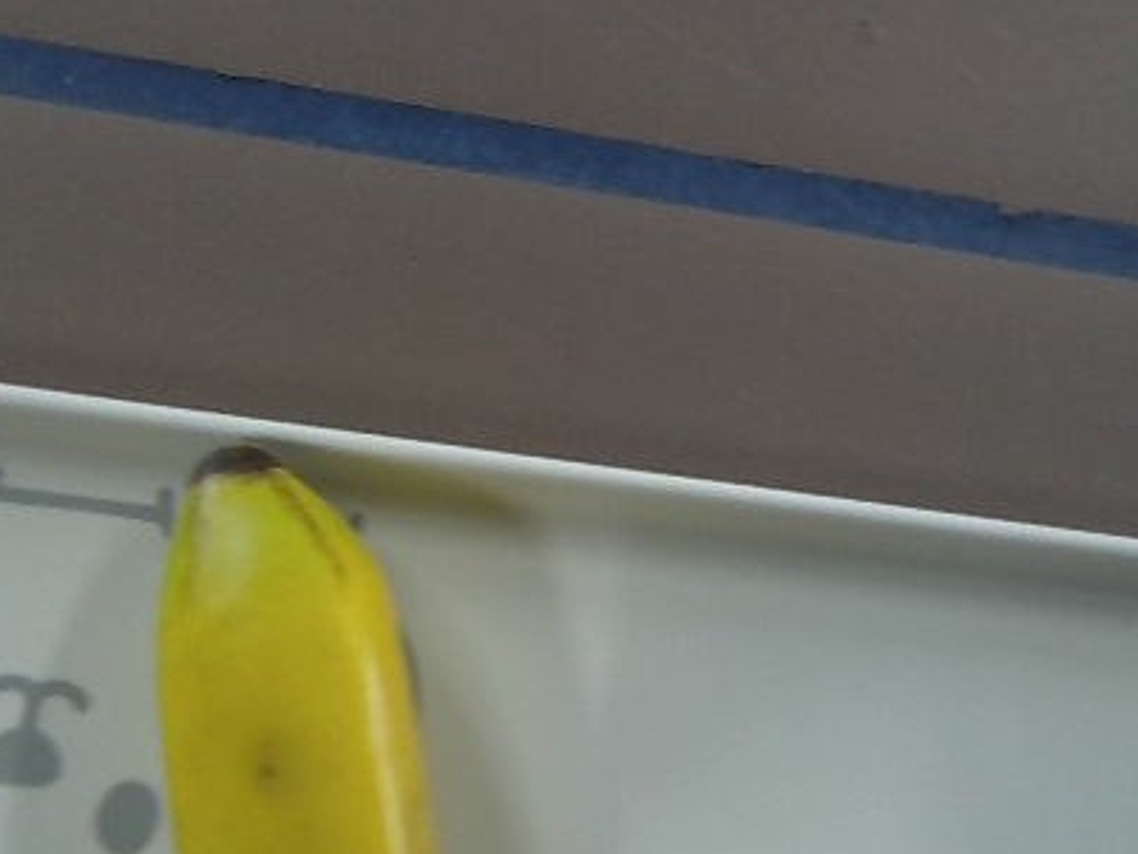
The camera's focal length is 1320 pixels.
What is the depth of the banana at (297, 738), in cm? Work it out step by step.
Real size: about 3.3 cm
Opposite edges: (165, 756), (412, 723)
Apparent size = sqrt((412 - 165)^2 + (756 - 723)^2) = 249 px
Depth = focal length * real size / apparent size = 1320 * 3.3 / 249 = 17.5 cm
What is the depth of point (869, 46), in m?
0.23
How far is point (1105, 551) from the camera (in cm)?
21.3
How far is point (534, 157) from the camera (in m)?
0.22
